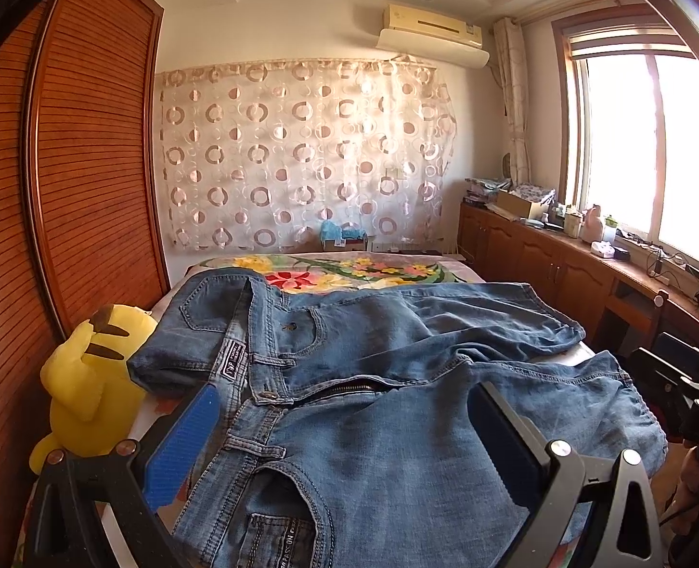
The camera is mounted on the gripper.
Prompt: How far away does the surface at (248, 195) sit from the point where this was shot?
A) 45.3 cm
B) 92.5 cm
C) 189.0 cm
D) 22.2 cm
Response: C) 189.0 cm

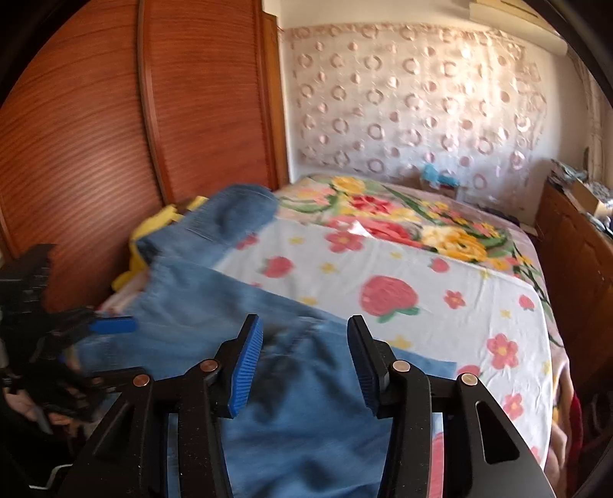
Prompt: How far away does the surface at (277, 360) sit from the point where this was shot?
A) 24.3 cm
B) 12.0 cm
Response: A) 24.3 cm

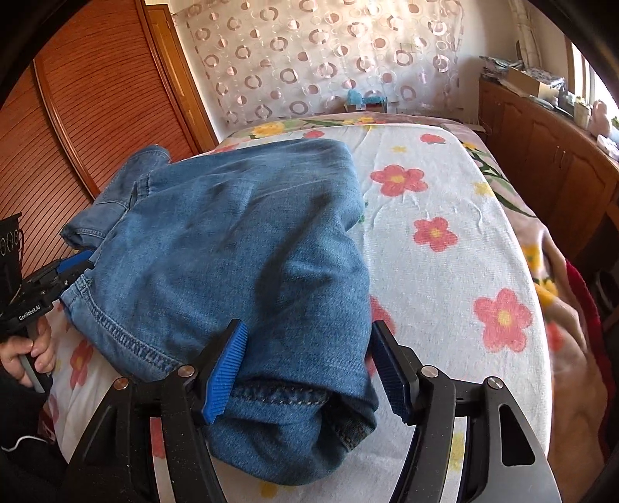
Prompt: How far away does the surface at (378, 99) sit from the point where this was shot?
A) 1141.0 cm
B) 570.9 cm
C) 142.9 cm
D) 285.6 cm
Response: C) 142.9 cm

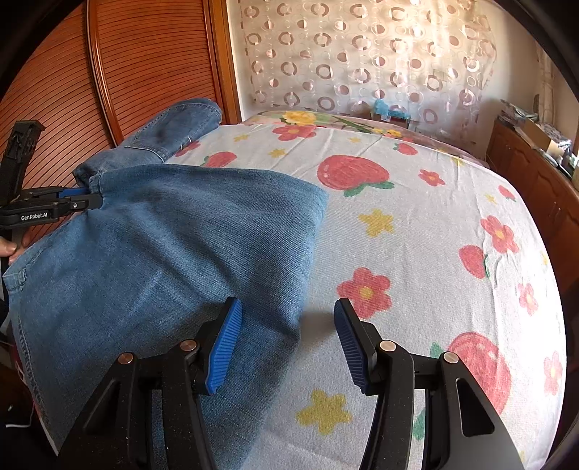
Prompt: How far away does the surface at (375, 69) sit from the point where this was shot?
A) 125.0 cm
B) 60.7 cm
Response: A) 125.0 cm

